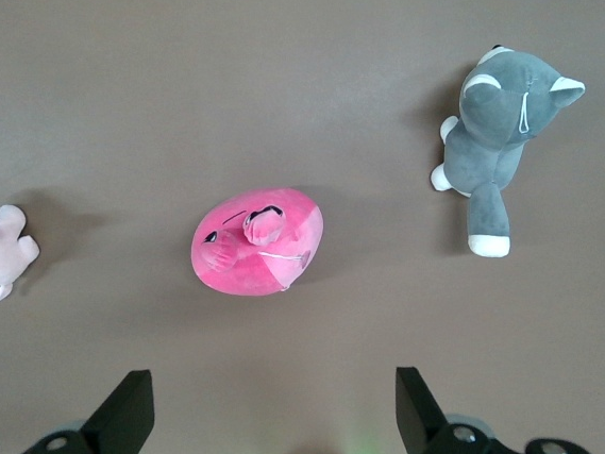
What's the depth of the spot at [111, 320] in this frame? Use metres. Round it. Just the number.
0.68
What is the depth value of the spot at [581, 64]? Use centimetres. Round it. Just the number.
60
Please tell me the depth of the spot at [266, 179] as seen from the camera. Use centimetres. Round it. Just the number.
64
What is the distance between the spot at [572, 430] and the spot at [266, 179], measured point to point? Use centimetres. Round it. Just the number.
68
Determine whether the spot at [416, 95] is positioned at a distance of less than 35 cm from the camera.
nope
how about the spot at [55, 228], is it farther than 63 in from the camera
nope
